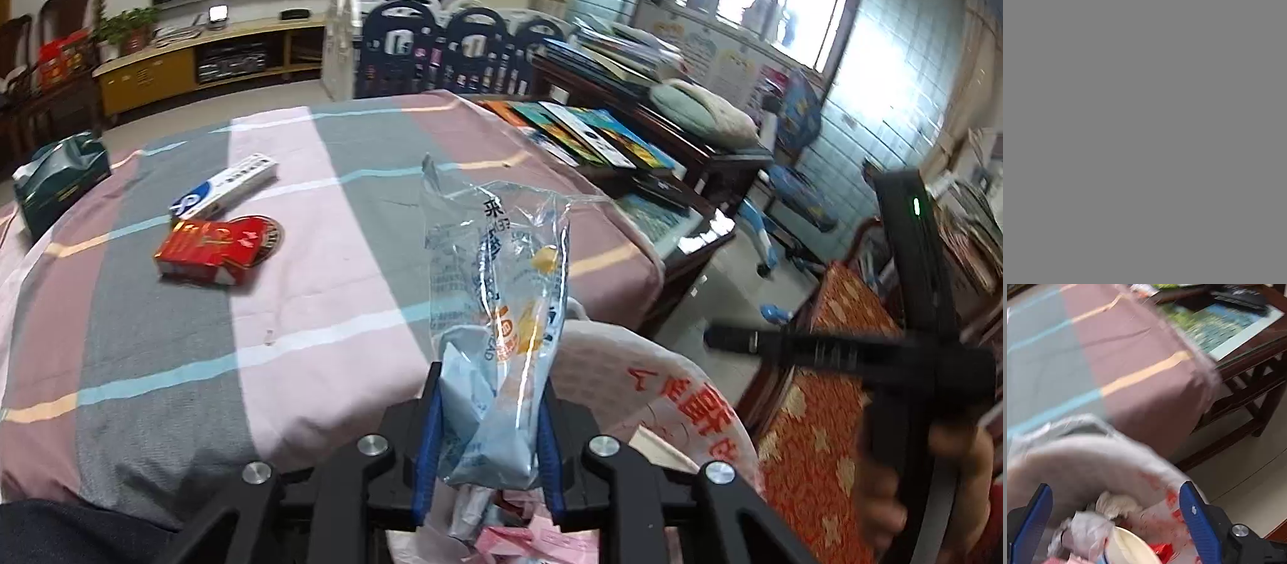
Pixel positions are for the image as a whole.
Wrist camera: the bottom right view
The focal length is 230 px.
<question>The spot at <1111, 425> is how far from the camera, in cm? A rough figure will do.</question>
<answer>26 centimeters from the camera.</answer>
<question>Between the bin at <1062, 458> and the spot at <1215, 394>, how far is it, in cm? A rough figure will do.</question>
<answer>About 21 centimeters.</answer>
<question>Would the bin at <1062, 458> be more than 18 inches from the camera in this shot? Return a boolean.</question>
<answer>false</answer>
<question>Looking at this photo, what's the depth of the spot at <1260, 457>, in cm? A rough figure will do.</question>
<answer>About 67 centimeters from the camera.</answer>
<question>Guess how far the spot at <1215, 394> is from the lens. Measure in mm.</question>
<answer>298 millimeters, roughly.</answer>
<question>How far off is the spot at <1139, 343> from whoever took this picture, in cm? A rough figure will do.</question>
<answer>Approximately 32 centimeters.</answer>
